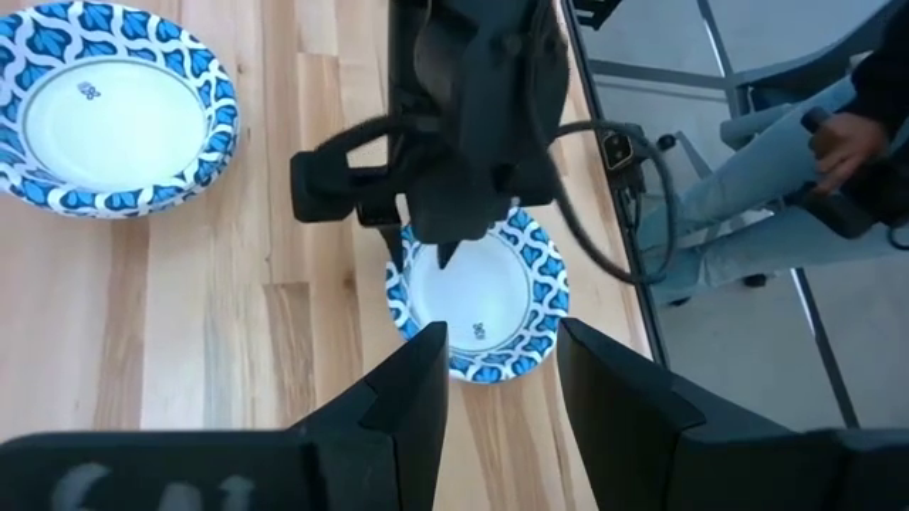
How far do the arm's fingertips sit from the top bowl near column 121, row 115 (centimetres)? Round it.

~45 cm

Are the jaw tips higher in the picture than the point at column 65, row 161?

no

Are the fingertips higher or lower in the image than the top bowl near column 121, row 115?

lower

